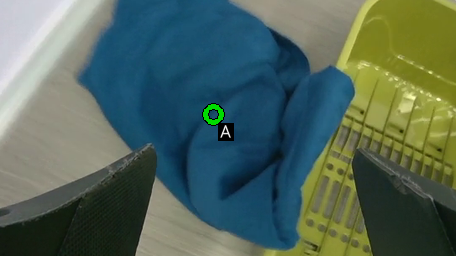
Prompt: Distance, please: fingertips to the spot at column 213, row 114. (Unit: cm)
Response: 26.8 cm

